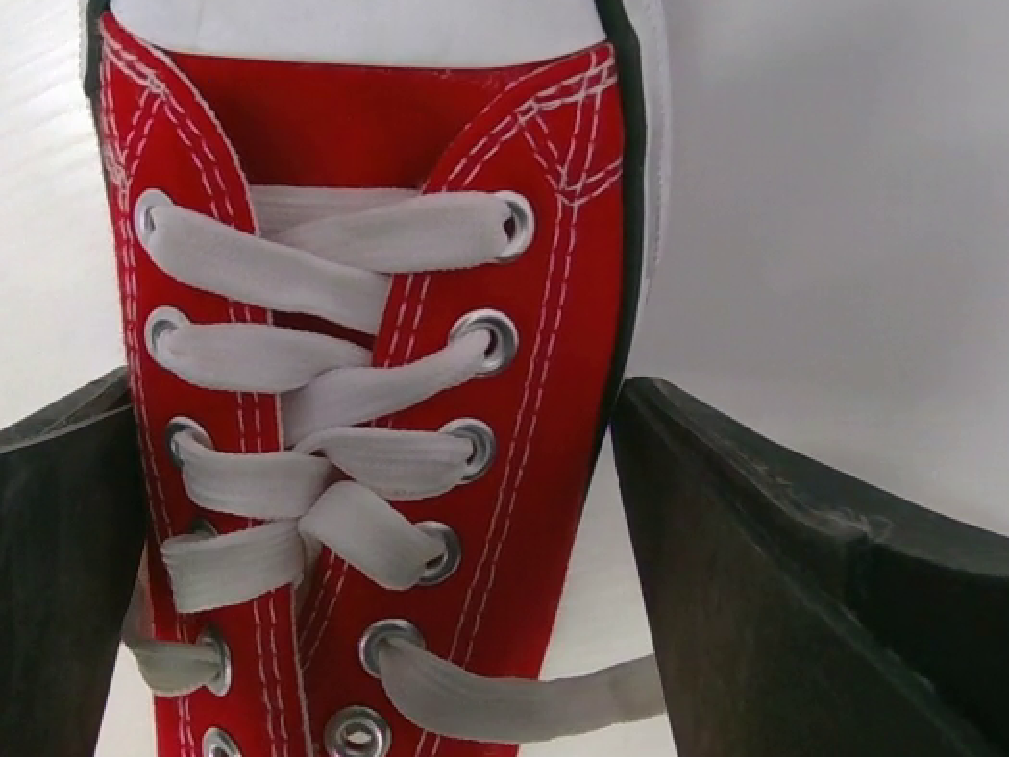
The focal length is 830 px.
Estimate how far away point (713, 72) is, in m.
0.14
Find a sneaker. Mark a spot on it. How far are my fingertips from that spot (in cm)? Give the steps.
Where the fingertips would meet: at (387, 396), depth ≈ 14.9 cm
Sneaker: at (375, 43), depth ≈ 9.6 cm
Forward = object depth - fingertip depth = 9.6 - 14.9 = -5.3 cm
Right of the fingertips ≈ 0.0 cm
Down from the fingertips ≈ -4.7 cm
Distance = √(forward² + right² + down²) = √((-5.3)² + 0.0² + (-4.7)²) = 7.1 cm
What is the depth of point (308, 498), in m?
0.11
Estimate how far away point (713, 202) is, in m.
0.15
